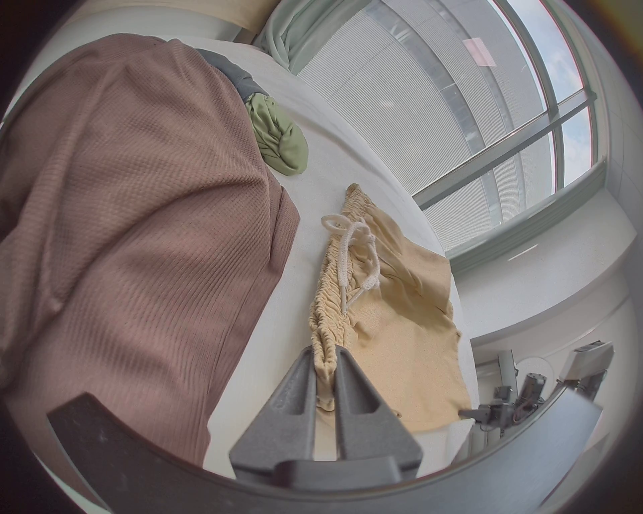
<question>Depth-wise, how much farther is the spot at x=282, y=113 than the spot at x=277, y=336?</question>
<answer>It's 2.4 in farther away.</answer>
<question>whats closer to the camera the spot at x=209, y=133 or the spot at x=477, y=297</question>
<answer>The spot at x=209, y=133 is closest.</answer>
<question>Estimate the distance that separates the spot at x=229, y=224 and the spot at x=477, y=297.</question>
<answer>Looks like 90.8 in.</answer>
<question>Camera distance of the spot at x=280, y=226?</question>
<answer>I'd estimate 6.0 in.</answer>
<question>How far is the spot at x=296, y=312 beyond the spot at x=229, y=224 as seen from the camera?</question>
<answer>Around 1.5 in deeper.</answer>
